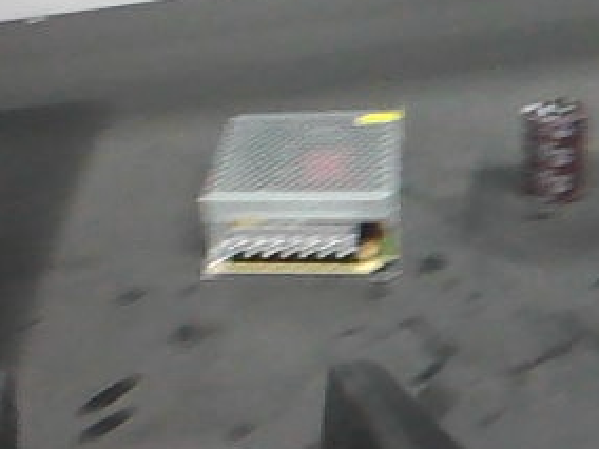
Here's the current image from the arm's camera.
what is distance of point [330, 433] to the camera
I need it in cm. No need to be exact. 12 cm.
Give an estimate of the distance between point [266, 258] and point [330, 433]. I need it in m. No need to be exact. 0.43 m.
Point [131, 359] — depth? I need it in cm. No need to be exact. 49 cm.
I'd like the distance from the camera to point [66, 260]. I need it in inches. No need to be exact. 23 in.
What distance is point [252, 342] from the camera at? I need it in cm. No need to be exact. 50 cm.
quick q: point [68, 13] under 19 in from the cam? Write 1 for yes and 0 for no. 0
